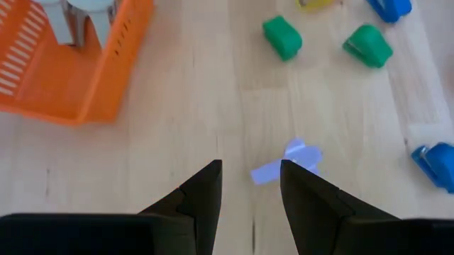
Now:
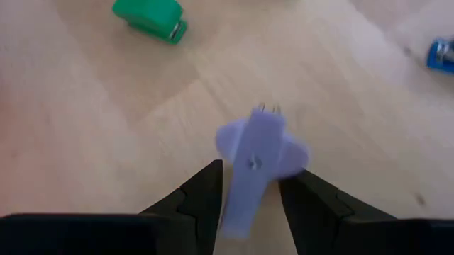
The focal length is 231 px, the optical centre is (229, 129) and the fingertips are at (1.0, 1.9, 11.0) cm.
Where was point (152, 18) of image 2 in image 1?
[283, 43]
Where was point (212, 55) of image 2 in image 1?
[301, 79]
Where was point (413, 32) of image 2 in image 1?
[416, 133]
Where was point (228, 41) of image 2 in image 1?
[314, 77]
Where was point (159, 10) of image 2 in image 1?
[289, 40]
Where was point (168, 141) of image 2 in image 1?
[251, 113]
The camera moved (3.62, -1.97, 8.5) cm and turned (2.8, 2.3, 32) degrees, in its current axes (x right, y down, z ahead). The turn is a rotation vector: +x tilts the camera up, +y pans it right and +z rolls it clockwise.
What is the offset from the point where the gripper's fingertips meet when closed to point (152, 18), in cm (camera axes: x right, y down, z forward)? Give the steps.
Same point in image 1: (283, 43)
Lens distortion: small
Without the rotation = (283, 43) rotated by (-2.8, -2.3, -32) degrees = (224, 43)
Disparity in x = 224 - 152 = 72 px
Pixels from centre = 224 - 229 = -5 px
Depth = (focal length × move right - pixels from centre × move ahead) / disparity = (231 × 3.62 - (-5) × 8.5) / 72 = (836.22 - (-42.5)) / 72 = 878.72 / 72 = 12.2 cm
Right of the camera = (x - centre x) × depth / focal length = (152 - 229) × 12.2 / 231 = -4.1 cm
Down from the camera = (y - centre y) × depth / focal length = (18 - 129) × 12.2 / 231 = -5.9 cm
Offset = (right, down, depth) - fingertips = (-4.1, -5.9, 12.2) - (1.0, 1.9, 11.0) = (-5.1, -7.8, 1.2) cm
Between the fingers? no
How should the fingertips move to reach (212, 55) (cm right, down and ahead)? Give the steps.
Same point in image 1: (301, 79)
Lens distortion: small
Without the rotation = (301, 79) rotated by (-2.8, -2.3, -32) degrees = (257, 63)
Disparity in x = 257 - 212 = 45 px
Pixels from centre = 257 - 229 = 28 px
Depth = (focal length × move right - pixels from centre × move ahead) / disparity = (231 × 3.62 - 28 × 8.5) / 45 = (836.22 - 238) / 45 = 598.22 / 45 = 13.3 cm
Right of the camera = (x - centre x) × depth / focal length = (212 - 229) × 13.3 / 231 = -1.0 cm
Down from the camera = (y - centre y) × depth / focal length = (55 - 129) × 13.3 / 231 = -4.3 cm
Offset = (right, down, depth) - fingertips = (-1.0, -4.3, 13.3) - (1.0, 1.9, 11.0) = (-2.0, -6.2, 2.3) cm
Between the fingers? no
